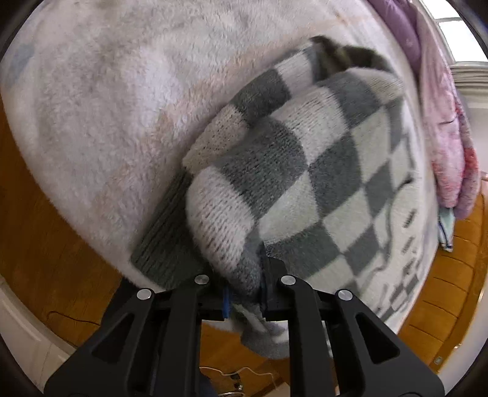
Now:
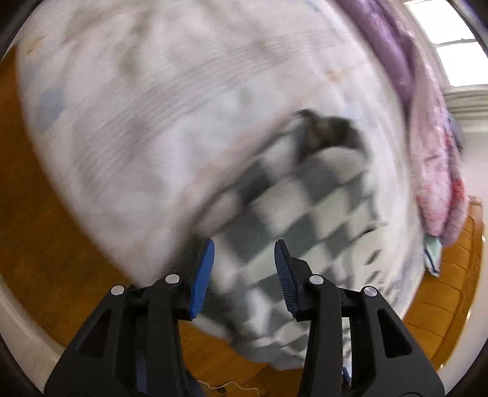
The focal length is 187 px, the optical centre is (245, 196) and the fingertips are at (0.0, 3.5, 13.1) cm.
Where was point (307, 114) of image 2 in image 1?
[320, 39]
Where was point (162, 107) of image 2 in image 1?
[141, 26]
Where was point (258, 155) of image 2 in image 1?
[267, 68]
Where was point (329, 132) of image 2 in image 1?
[348, 61]
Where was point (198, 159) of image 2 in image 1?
[187, 76]
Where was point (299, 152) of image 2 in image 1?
[317, 75]
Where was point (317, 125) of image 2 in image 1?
[334, 52]
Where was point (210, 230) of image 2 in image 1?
[204, 160]
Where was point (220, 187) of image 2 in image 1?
[217, 106]
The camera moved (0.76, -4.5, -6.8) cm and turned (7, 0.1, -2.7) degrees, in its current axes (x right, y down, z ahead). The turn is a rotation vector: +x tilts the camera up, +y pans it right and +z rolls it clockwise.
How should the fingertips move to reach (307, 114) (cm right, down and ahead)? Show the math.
Match in image 1: (320, 39)
Lens distortion: too large to triangulate
Depth by eye ≈ 24.8 cm
Right of the camera ≈ 9.3 cm
Down from the camera ≈ -12.3 cm
Offset = (right, down, depth) - fingertips = (9.3, -12.3, 24.8) - (0.0, 3.5, 13.1) = (9.3, -15.8, 11.7) cm
If I closed now, would that point be between the fingertips? no
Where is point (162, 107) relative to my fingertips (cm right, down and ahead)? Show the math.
Match in image 1: (141, 26)
Lens distortion: too large to triangulate
Depth by eye ≈ 18.2 cm
Right of the camera ≈ -9.5 cm
Down from the camera ≈ -10.3 cm
Offset = (right, down, depth) - fingertips = (-9.5, -10.3, 18.2) - (0.0, 3.5, 13.1) = (-9.5, -13.8, 5.1) cm
If I closed now, would that point be between the fingertips? no
